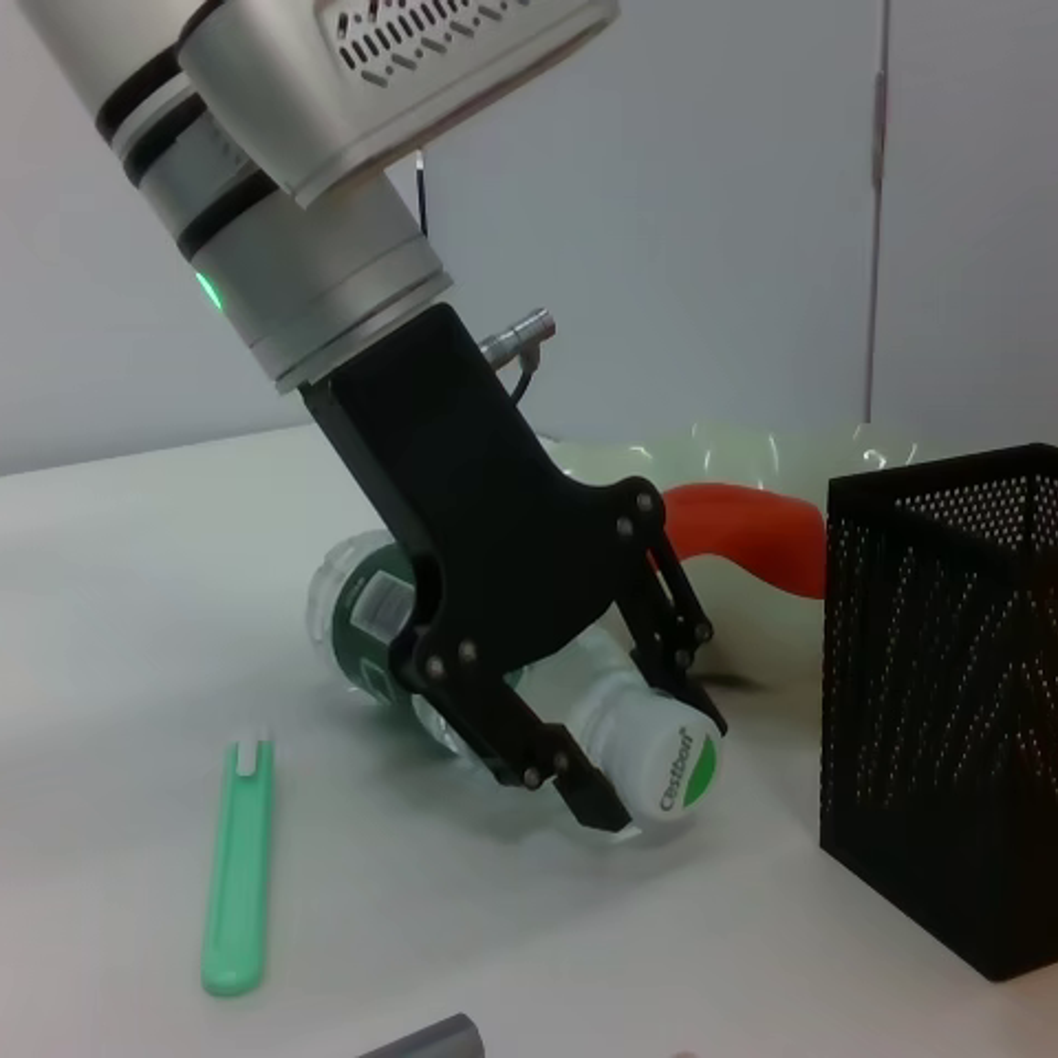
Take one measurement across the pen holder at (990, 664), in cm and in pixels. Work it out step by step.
Real span ≈ 14.0 cm
Edges: (1003, 450), (1003, 979)
Span in the image = 979 - 450 = 529 px
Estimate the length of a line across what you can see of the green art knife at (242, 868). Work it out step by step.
Real span ≈ 1.6 cm
Edges: (213, 866), (270, 871)
Span in the image = √((270 - 213)² + (871 - 866)²) = 57 px
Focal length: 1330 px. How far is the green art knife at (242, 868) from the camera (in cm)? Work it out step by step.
Depth = focal length · real span / span in the image = 1330 · 1.6 / 57 = 37.3 cm
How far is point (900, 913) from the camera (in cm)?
35.5
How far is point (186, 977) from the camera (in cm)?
34.1
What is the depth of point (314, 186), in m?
0.289
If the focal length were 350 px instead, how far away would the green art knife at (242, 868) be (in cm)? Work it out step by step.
Depth = focal length · real span / span in the image = 350 · 1.6 / 57 = 9.8 cm
